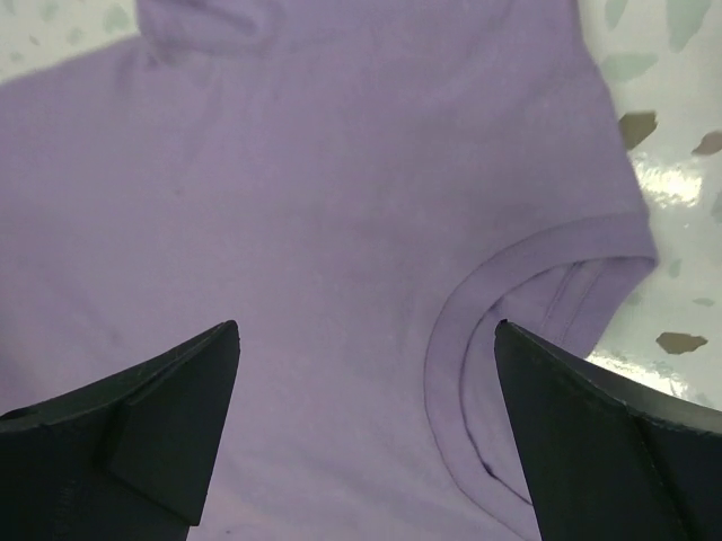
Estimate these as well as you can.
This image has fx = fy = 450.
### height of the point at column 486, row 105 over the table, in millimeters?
0mm

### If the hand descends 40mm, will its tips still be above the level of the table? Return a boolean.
True

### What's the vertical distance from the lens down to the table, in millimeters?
235mm

